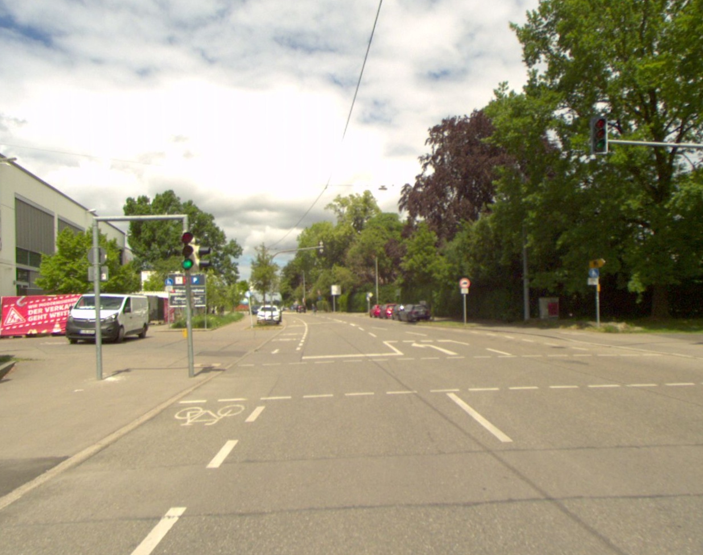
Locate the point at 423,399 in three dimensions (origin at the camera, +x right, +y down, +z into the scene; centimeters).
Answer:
(122, 206, 859)

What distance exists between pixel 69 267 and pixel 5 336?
26.9 feet

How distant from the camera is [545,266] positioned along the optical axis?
3271 centimetres

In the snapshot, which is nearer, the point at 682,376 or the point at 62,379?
the point at 682,376

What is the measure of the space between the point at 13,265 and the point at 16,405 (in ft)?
99.2

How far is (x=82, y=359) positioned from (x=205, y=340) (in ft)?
27.4

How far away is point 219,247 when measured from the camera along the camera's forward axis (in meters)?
72.5

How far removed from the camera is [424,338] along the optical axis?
22556 millimetres

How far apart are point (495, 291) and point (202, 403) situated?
92.1 ft

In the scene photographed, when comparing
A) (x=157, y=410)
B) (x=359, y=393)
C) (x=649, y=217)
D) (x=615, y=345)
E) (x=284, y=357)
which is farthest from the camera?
(x=649, y=217)

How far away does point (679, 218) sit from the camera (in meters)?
23.9

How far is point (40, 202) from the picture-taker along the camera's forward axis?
39.3 metres

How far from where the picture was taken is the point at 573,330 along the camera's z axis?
80.7 ft

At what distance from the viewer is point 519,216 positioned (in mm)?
28236

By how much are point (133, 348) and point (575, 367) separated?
14746 mm

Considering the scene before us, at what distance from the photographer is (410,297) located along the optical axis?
5771 cm

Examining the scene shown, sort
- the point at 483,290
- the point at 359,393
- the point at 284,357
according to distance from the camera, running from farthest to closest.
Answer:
the point at 483,290, the point at 284,357, the point at 359,393

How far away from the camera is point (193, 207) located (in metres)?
71.2

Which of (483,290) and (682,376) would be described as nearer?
(682,376)

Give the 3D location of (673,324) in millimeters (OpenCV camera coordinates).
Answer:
(15134, 2249, 24025)

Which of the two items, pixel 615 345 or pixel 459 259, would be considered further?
pixel 459 259

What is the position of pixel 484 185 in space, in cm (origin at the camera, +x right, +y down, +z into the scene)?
(1207, -826, 4716)

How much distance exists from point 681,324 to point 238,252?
6231 cm
